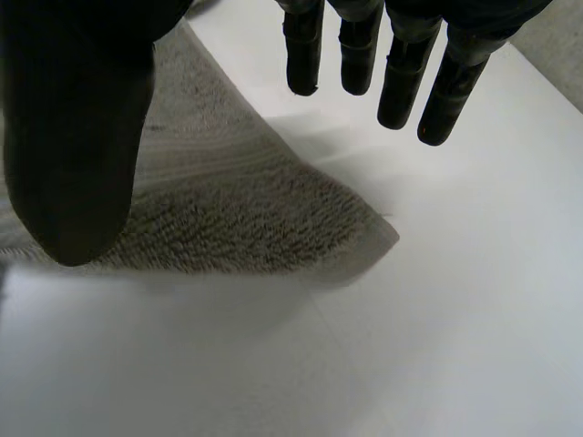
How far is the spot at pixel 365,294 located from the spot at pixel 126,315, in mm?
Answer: 107 mm
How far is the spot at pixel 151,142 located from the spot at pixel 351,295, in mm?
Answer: 121 mm
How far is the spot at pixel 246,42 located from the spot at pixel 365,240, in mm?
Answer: 157 mm
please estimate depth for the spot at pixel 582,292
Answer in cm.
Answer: 25.2 cm
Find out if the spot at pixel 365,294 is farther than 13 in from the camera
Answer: no
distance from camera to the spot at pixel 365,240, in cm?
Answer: 19.3 cm
